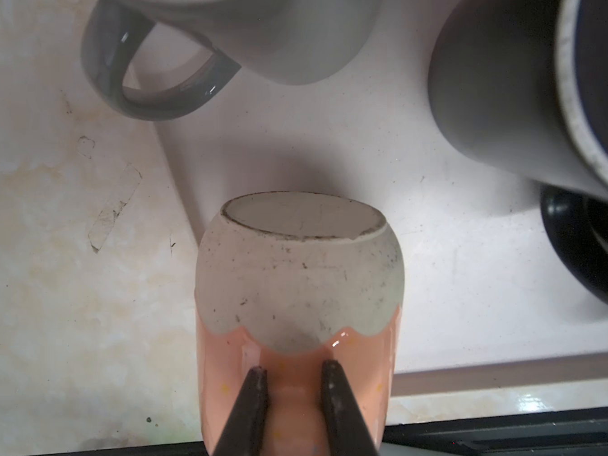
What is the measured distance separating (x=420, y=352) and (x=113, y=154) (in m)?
0.22

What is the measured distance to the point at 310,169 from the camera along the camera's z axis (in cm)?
16.6

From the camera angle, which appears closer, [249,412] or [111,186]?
[249,412]

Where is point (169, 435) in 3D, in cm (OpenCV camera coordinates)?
(-11.2, 16.0, 25.3)

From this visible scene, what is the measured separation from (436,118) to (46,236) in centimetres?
26.2

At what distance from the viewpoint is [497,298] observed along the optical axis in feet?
0.58

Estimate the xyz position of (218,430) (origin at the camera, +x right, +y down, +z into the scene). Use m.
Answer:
(-0.030, 0.066, 0.108)

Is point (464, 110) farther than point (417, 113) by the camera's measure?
No

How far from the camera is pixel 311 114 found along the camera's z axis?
15.8 centimetres

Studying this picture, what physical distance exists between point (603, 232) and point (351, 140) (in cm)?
11.1

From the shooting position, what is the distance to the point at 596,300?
0.555 ft

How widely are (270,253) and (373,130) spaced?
0.308 feet

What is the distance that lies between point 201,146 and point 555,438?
27.4 centimetres

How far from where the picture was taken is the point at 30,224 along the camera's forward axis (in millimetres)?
207

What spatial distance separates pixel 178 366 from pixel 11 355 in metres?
0.16

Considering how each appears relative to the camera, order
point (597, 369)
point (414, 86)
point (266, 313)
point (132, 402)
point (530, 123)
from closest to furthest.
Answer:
1. point (530, 123)
2. point (266, 313)
3. point (414, 86)
4. point (597, 369)
5. point (132, 402)

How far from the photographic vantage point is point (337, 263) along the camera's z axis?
9.7 cm

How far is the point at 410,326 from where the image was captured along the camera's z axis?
0.619ft

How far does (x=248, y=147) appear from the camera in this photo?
0.548ft

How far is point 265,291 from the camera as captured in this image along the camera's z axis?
0.308 ft

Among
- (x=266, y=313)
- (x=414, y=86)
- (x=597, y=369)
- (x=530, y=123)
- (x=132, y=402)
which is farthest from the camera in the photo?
(x=132, y=402)

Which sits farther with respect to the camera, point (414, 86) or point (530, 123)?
point (414, 86)

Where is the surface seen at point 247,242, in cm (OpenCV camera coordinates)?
(-1.9, 0.4, 10.0)
